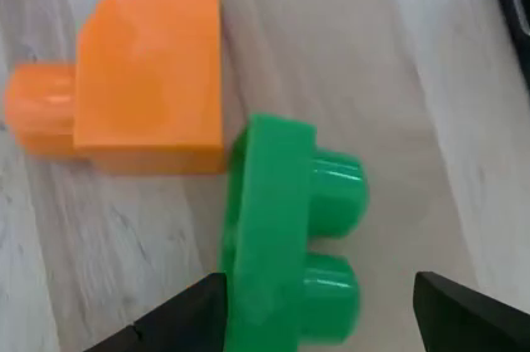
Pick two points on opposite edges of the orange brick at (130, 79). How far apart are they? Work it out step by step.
True span ≈ 5.6 cm
Edge pixels: (10, 79), (219, 79)
Span in the image = 219 - 10 = 209 px
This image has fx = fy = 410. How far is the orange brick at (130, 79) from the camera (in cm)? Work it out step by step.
Distance = focal length * true span / span in the image = 410 * 5.6 / 209 = 11.0 cm
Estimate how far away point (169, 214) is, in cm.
13.1
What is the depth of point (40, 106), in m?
0.107
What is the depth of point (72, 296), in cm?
12.4
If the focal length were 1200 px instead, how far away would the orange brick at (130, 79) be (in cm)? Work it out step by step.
Distance = focal length * true span / span in the image = 1200 * 5.6 / 209 = 32.2 cm
